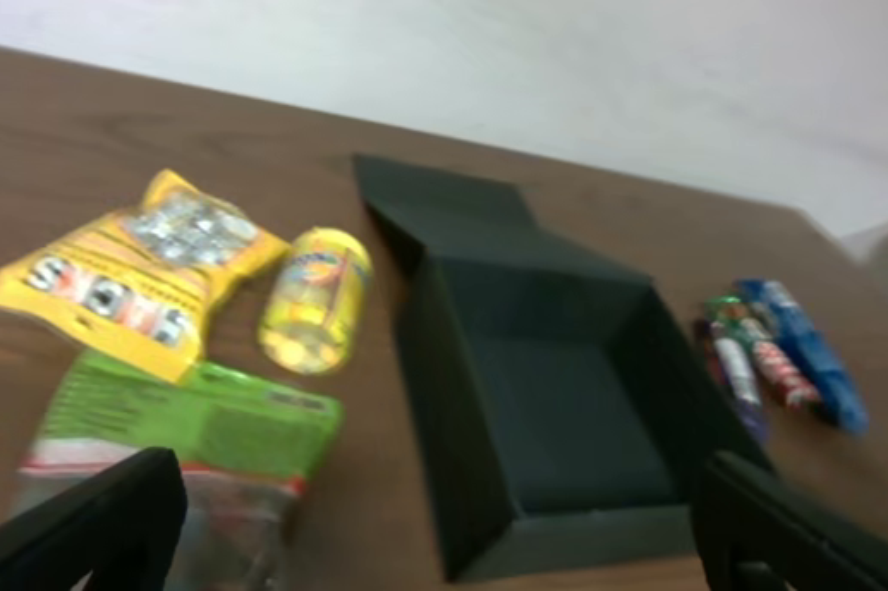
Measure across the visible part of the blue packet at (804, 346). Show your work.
Real size ~ 17.9 cm
Edges: (755, 278), (863, 429)
Size in pixels = sqrt((863 - 755)**2 + (429 - 278)**2) = 186 px
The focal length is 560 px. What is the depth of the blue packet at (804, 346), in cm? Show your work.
Depth = focal length * real size / size in pixels = 560 * 17.9 / 186 = 53.9 cm
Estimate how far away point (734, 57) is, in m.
0.731
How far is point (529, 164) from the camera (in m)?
0.719
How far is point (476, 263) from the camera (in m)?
0.384
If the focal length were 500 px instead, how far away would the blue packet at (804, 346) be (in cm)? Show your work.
Depth = focal length * real size / size in pixels = 500 * 17.9 / 186 = 48.1 cm
